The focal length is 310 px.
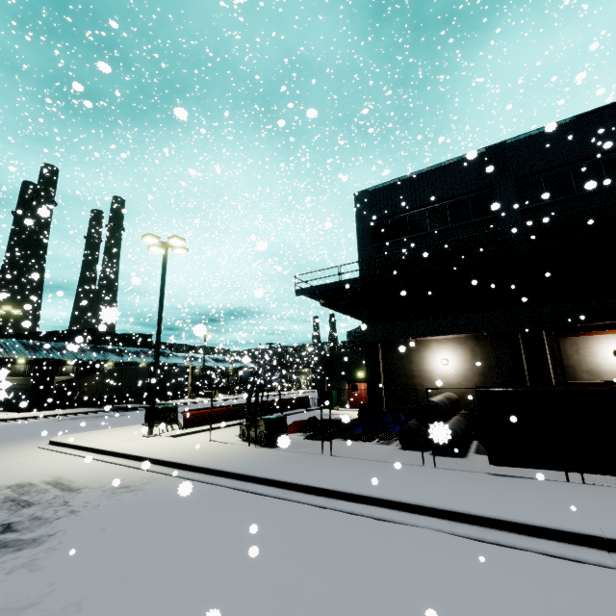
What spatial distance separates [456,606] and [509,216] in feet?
57.0

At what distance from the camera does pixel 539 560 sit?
4.57 metres

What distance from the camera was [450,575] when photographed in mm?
4289

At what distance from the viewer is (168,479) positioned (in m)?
8.91

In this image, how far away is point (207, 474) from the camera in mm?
8984

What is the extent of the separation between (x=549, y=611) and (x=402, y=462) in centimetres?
620

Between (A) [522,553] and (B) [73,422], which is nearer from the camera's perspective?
(A) [522,553]

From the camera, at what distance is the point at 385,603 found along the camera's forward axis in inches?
148

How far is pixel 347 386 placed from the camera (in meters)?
27.8

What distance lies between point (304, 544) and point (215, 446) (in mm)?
7896

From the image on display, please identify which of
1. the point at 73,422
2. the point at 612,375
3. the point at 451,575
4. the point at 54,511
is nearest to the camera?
the point at 451,575

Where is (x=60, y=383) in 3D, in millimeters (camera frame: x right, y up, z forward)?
(-30930, -9429, 38438)

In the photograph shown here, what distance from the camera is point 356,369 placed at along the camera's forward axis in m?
27.6

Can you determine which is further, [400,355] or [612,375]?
[400,355]

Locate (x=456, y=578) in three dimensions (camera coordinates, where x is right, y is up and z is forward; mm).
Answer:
(2026, -3691, 4195)

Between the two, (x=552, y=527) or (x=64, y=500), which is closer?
(x=552, y=527)

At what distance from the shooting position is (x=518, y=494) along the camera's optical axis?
6.44 m

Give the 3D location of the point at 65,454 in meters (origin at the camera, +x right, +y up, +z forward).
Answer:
(-9.84, -5.96, 12.52)

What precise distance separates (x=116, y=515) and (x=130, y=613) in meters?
3.52

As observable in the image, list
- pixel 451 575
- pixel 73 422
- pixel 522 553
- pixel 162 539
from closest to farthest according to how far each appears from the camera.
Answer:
pixel 451 575, pixel 522 553, pixel 162 539, pixel 73 422

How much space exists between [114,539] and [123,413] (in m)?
28.7

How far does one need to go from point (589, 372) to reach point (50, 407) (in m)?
52.0

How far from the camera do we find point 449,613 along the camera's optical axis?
3594mm
